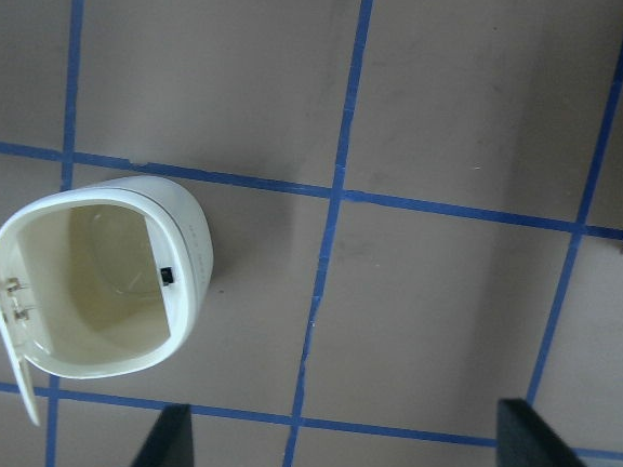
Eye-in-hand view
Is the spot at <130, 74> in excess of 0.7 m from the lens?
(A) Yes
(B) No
B
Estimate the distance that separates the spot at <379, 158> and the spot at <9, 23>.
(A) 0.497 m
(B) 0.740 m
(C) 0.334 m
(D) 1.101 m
C
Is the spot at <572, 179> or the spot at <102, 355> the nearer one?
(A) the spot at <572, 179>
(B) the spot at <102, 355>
B
